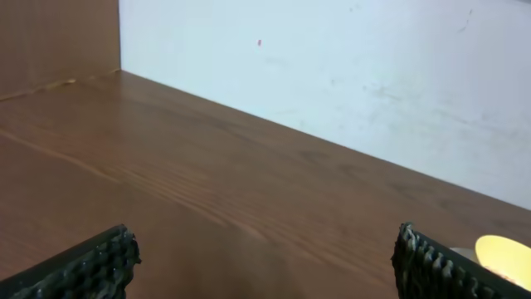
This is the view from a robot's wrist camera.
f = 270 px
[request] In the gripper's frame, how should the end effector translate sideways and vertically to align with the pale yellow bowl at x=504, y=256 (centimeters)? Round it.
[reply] right by 29 cm / down by 19 cm
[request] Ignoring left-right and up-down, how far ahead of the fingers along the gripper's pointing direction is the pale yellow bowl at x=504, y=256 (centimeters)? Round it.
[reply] 17 cm
